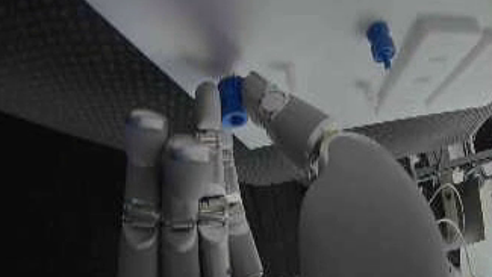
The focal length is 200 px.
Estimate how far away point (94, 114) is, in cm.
14.3
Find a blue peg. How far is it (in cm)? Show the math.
Position in the image: (380, 40)
Edge pixels: (375, 22), (389, 68)
Span in the image = sqrt((389 - 375)^2 + (68 - 22)^2) = 48 px
True span ≈ 2.3 cm
Distance = focal length * true span / span in the image = 200 * 2.3 / 48 = 9.6 cm
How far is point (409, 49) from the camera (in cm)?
10.7
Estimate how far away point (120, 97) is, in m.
0.13
